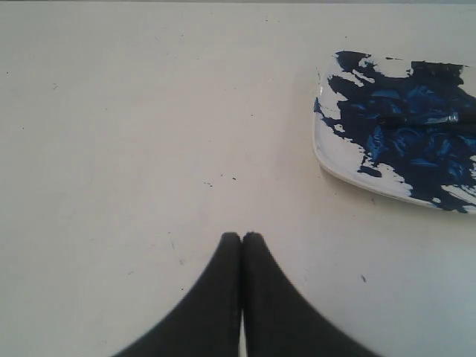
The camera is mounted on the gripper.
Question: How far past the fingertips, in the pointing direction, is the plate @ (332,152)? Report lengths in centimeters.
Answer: 21.7

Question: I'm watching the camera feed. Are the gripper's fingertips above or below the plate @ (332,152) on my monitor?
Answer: below

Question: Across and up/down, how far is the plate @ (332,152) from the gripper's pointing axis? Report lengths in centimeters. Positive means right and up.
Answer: 8.6, -3.8

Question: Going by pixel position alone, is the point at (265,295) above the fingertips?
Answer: no

